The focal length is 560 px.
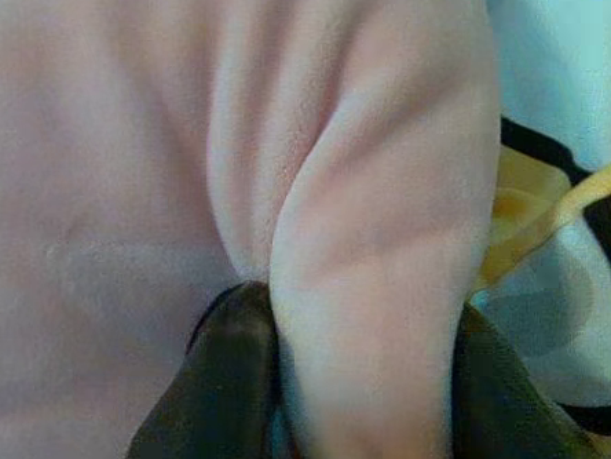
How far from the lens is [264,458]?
0.063 meters

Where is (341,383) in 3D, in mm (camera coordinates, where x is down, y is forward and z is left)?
(20, 71, -5)

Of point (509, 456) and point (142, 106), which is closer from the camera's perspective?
point (509, 456)

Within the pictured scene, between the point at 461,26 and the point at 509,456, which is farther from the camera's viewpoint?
the point at 461,26

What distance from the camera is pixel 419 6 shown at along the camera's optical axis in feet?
0.299

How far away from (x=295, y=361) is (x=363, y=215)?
2.3cm

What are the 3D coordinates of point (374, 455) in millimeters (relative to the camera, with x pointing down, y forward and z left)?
(28, 68, -9)

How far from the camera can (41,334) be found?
3.47 inches

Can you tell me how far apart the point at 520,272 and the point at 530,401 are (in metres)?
0.042

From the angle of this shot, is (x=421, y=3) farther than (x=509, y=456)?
Yes

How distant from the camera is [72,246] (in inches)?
3.62

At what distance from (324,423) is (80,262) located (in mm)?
49

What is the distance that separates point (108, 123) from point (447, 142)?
0.055m

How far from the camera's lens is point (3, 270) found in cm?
8.9

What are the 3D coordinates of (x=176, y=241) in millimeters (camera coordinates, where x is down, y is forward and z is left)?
(2, 96, 22)

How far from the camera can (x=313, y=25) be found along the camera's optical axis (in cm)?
9.0

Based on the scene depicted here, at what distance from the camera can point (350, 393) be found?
0.232 ft

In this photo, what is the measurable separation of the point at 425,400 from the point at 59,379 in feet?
0.188

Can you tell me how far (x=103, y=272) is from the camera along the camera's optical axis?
0.302 ft

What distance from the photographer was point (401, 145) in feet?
0.286

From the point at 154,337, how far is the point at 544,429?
2.41 inches
